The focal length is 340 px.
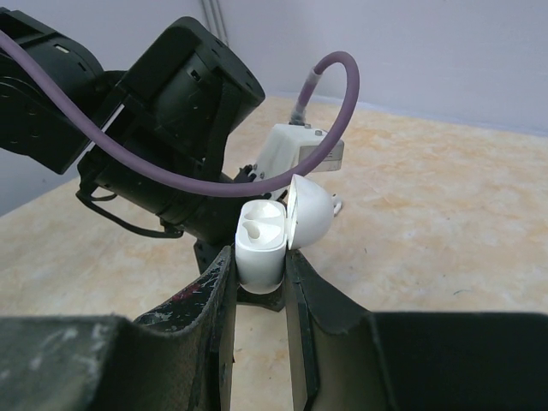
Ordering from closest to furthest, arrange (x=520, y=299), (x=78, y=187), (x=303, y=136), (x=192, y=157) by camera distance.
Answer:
(x=192, y=157), (x=303, y=136), (x=520, y=299), (x=78, y=187)

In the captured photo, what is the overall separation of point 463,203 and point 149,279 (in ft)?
1.302

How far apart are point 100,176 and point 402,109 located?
580 mm

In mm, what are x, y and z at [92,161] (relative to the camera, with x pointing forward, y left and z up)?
(213, 116, 30)

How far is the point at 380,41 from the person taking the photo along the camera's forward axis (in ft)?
1.968

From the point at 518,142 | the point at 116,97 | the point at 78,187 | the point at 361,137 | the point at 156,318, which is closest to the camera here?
the point at 156,318

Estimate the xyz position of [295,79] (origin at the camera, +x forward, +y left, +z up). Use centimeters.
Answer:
(79.0, -5.2, 30.4)

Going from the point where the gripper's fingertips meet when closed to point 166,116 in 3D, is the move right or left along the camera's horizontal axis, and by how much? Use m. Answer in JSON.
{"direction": "left", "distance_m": 0.061}

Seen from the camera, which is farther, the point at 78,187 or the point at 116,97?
the point at 78,187

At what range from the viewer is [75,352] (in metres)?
0.032

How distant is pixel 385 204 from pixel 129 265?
1.124 ft

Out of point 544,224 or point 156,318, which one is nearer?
point 156,318

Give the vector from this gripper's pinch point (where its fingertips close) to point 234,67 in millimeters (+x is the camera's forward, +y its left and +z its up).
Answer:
(56, 21, 107)

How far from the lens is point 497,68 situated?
49.8 centimetres

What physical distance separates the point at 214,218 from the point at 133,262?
9.48 inches

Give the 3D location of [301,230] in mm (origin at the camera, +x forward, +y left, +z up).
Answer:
(129, -11, -9)

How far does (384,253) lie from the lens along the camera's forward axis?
0.372m

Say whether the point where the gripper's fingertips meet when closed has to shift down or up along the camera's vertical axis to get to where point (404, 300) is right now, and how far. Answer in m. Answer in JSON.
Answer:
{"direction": "down", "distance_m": 0.068}

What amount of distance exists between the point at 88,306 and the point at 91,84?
281mm

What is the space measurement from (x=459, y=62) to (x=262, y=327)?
1.662ft

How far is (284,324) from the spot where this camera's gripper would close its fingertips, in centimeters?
19.8

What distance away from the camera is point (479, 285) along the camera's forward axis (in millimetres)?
320

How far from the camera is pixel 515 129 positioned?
1.709 feet

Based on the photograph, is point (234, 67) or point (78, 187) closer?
point (234, 67)

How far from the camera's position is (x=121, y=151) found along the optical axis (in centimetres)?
16.8

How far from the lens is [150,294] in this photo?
1.268 ft

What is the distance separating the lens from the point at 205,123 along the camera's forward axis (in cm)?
20.7
